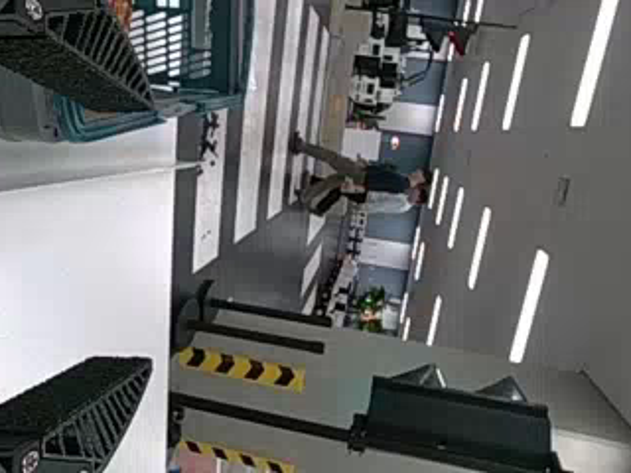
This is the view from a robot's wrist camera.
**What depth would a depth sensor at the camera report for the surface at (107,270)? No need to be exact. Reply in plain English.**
Maybe 56cm.

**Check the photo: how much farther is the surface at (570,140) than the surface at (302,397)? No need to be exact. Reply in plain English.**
My estimate is 134cm.

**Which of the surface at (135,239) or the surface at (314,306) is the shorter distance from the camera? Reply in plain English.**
The nearer one is the surface at (135,239).

